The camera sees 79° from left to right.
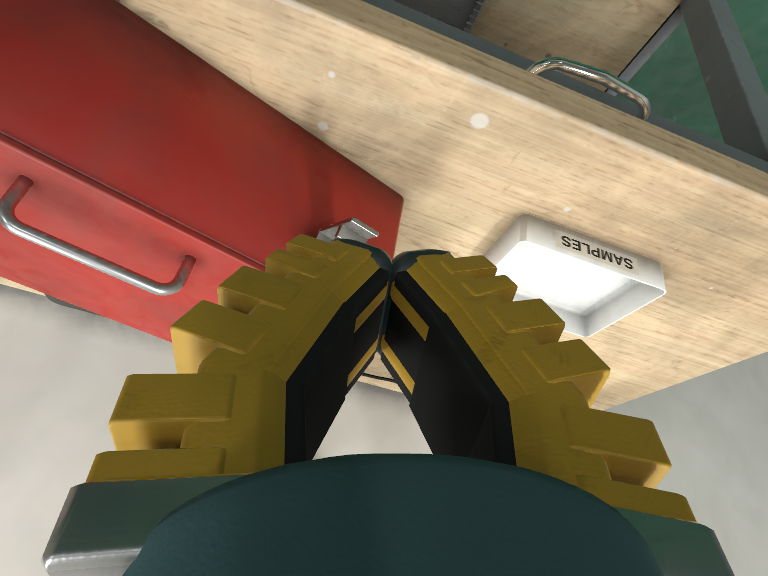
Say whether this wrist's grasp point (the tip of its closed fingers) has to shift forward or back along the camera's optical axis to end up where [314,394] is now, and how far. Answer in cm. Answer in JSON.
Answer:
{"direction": "back", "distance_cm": 3.4}

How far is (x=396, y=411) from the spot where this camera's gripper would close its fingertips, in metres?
0.814

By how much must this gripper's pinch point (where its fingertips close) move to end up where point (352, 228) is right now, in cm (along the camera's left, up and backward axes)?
(2.1, 4.7, -19.8)

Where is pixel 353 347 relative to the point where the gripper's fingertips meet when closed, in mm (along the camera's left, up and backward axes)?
(7, -6, 13)

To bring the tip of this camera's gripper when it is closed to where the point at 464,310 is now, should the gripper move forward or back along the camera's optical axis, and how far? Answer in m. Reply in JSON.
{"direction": "back", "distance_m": 0.021}

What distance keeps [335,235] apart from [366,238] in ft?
0.073

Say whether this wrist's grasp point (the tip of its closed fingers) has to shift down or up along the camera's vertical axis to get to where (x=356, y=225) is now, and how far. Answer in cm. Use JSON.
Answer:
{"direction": "up", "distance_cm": 4.8}

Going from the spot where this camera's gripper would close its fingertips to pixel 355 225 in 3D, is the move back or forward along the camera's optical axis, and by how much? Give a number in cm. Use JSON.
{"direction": "forward", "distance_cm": 19.0}

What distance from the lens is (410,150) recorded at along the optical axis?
0.399m

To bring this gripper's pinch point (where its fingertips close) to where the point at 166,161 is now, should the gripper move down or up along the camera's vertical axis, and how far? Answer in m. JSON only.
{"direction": "up", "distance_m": 0.090}

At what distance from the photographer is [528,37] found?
0.886 meters

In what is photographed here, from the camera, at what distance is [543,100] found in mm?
347

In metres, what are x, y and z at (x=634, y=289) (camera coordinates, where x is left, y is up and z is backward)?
(-0.263, -0.002, -0.492)

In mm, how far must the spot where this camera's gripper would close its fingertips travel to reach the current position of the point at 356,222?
195

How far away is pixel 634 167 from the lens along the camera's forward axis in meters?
0.376

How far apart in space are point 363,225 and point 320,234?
0.176ft

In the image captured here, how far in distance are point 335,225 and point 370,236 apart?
1.06 inches

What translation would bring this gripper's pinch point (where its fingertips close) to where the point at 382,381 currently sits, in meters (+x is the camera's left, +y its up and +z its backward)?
(0.003, -0.166, -0.751)

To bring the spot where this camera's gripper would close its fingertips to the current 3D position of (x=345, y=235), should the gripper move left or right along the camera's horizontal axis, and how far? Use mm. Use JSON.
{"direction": "left", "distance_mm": 26}

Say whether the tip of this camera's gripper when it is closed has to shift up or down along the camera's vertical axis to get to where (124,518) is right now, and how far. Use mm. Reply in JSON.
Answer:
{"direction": "down", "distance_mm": 18}
